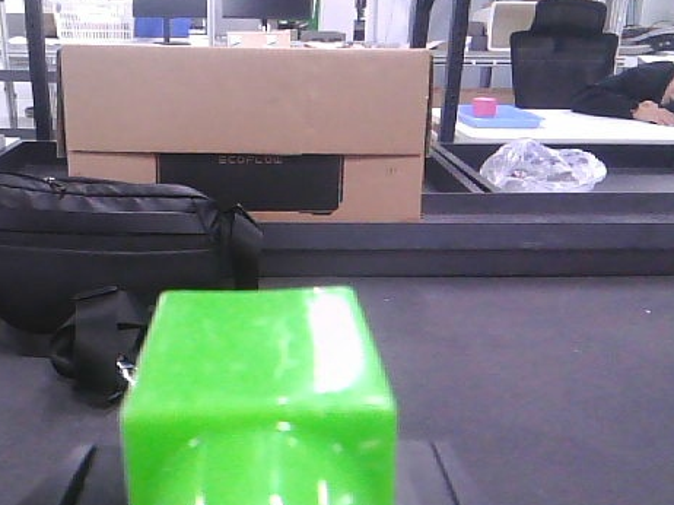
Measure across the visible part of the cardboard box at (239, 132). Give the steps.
True size ≈ 44.4 cm
Opposite edges: (66, 130), (423, 136)
Apparent size = √((423 - 66)² + (136 - 130)²) = 357 px
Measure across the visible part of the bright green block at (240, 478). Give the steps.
True size ≈ 3.1 cm
Opposite edges: (126, 480), (392, 476)
Apparent size = √((392 - 126)² + (480 - 476)²) = 266 px
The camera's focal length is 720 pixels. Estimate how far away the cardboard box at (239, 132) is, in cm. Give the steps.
Depth = focal length × true size / apparent size = 720 × 44.4 / 357 = 89.5 cm
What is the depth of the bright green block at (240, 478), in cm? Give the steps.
Depth = focal length × true size / apparent size = 720 × 3.1 / 266 = 8.4 cm
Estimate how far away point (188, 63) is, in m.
0.867
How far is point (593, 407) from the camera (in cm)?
66.2
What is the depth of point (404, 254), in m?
0.937
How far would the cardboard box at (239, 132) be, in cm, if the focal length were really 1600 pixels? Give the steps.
Depth = focal length × true size / apparent size = 1600 × 44.4 / 357 = 199.0 cm
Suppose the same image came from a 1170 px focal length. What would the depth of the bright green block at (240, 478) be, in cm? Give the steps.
Depth = focal length × true size / apparent size = 1170 × 3.1 / 266 = 13.6 cm
